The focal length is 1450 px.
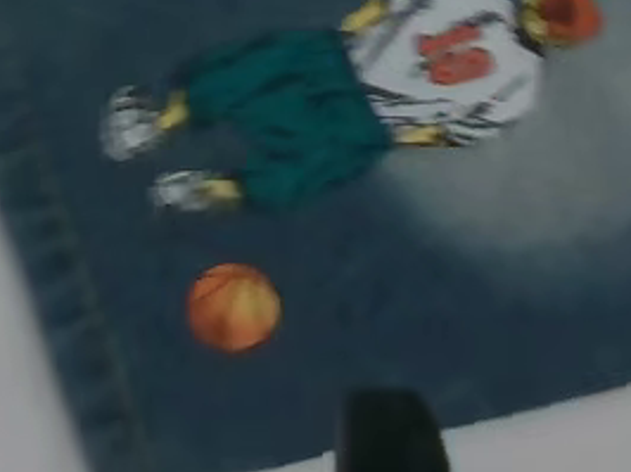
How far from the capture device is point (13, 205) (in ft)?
1.508

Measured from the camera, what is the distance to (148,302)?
0.448 m

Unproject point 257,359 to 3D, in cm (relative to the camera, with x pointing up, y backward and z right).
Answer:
(-3.7, -44.2, -1.8)

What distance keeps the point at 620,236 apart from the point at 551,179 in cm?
2.7

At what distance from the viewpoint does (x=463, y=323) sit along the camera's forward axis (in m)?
0.445

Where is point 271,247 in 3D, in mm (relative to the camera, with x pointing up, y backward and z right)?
(-4, -453, -14)

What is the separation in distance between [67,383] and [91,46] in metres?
0.112

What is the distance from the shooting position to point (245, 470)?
0.433 metres

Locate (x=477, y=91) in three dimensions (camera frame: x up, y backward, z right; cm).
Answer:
(4.7, -47.0, 5.2)

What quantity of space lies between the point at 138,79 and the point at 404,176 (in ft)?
0.301

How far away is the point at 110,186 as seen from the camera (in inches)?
18.09

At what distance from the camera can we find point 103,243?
1.490 ft

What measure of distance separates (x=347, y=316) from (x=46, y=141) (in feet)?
0.370

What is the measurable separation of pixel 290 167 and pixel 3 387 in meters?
0.113

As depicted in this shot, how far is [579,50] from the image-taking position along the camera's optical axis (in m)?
0.473

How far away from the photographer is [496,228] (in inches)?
17.92

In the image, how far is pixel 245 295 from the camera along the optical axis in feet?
1.468
